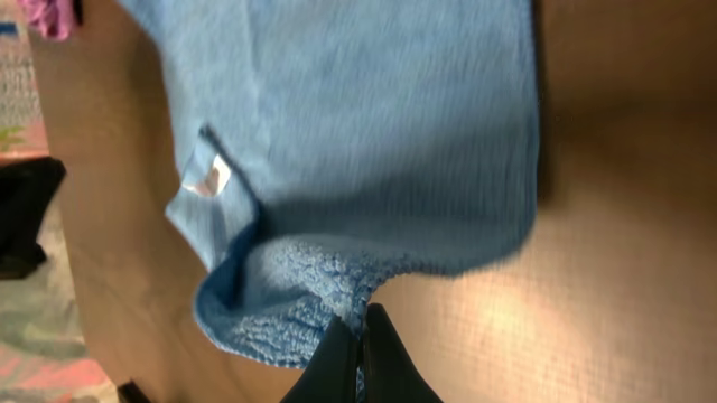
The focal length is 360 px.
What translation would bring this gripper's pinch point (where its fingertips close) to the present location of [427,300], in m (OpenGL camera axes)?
(0.033, -0.011, -0.069)

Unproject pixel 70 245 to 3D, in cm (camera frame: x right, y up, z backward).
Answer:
(-59.5, -9.6, -75.2)

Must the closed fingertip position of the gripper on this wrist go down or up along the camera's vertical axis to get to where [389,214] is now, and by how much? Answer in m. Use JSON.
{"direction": "up", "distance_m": 0.028}

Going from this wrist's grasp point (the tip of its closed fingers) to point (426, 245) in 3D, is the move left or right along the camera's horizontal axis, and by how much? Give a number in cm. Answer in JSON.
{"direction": "right", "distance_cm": 2.9}

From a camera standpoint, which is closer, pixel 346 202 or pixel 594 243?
pixel 594 243

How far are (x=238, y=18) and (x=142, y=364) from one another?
50.7 cm

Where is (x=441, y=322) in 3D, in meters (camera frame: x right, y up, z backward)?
(0.038, -0.054, -0.160)

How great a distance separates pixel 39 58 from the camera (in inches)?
26.02

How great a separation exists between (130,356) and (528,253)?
2.067 feet

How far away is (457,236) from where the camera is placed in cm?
14.0

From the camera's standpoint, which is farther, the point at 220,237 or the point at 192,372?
the point at 192,372

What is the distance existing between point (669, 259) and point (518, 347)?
0.060 meters

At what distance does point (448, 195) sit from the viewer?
5.58 inches

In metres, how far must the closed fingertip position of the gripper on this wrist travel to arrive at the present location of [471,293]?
0.072

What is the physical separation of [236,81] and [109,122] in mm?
306

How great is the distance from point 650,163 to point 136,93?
0.416 metres

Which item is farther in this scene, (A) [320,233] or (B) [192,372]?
(B) [192,372]

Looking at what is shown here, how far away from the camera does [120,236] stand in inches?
19.08

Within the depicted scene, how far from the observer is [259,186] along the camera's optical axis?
0.763ft

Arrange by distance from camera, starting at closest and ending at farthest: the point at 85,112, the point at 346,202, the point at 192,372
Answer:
the point at 346,202
the point at 192,372
the point at 85,112

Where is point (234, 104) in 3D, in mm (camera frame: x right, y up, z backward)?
(-80, 63, -240)

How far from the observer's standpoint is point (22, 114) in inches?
35.66

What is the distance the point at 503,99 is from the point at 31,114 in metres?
1.193

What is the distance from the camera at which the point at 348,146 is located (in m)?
0.175

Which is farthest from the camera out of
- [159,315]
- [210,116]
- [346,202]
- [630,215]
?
[159,315]

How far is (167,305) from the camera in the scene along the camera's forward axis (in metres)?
0.403

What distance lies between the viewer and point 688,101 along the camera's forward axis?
96 mm
